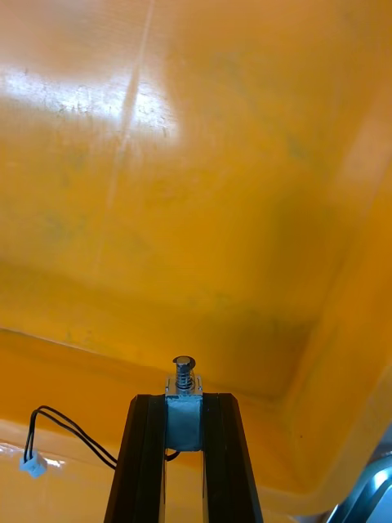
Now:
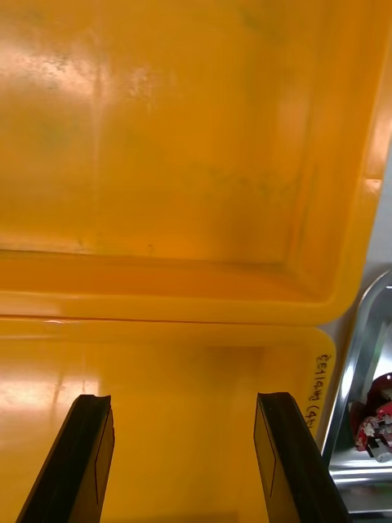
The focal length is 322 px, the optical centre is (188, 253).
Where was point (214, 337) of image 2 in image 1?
[172, 496]
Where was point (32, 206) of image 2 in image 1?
[27, 292]
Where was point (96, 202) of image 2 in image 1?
[91, 301]
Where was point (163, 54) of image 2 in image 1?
[187, 169]
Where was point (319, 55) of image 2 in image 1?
[369, 197]
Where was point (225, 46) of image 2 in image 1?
[259, 171]
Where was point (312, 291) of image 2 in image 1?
[296, 464]
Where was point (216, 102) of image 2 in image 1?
[236, 227]
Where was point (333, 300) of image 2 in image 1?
[315, 494]
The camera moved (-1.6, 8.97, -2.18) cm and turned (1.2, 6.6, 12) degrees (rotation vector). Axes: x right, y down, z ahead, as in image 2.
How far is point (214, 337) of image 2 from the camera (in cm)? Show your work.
Match in image 1: (172, 496)
Lens distortion: small
Without the rotation = (172, 496) rotated by (-1.2, -6.6, -12) degrees = (187, 509)
Disparity in y = 509 − 337 = 172 px
Pixels from centre = 509 − 253 = 256 px
Depth = (focal length × move down − pixels from centre × move ahead) / disparity = (322 × 8.97 − 256 × (-2.18)) / 172 = (2888.34 − (-558.08)) / 172 = 3446.42 / 172 = 20.0 cm
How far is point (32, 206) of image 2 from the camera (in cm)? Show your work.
Match in image 1: (27, 292)
Lens distortion: small
Without the rotation = (27, 292) rotated by (-1.2, -6.6, -12) degrees = (-9, 341)
Disparity in y = 341 − 206 = 135 px
Pixels from centre = 341 − 253 = 88 px
Depth = (focal length × move down − pixels from centre × move ahead) / disparity = (322 × 8.97 − 88 × (-2.18)) / 135 = (2888.34 − (-191.84)) / 135 = 3080.18 / 135 = 22.8 cm
